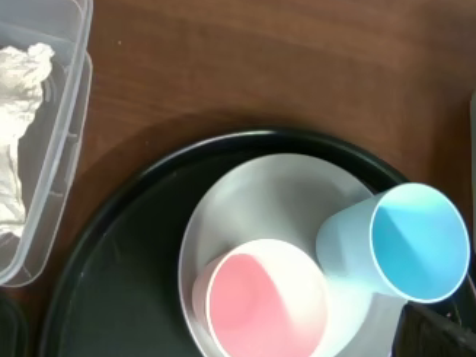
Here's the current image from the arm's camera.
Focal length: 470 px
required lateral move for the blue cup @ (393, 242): right
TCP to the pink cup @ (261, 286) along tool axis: 15.5 centimetres
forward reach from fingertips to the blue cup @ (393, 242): 22.8 centimetres
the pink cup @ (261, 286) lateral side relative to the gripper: right
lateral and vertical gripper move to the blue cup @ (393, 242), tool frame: 17.1 centimetres right, then 13.9 centimetres down
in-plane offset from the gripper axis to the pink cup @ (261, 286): 5.6 centimetres right, then 12.0 centimetres down
